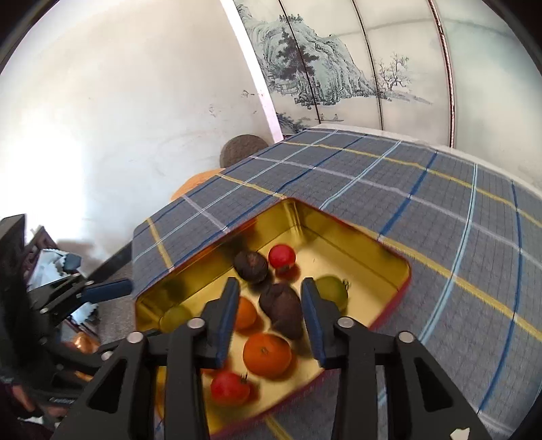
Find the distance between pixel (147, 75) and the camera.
40.0 inches.
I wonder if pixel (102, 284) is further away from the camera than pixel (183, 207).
No.
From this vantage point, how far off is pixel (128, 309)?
44.3 inches.
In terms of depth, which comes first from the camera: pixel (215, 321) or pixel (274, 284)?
Pixel (215, 321).
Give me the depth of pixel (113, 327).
40.7 inches.
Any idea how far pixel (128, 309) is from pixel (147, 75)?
67.0 inches.
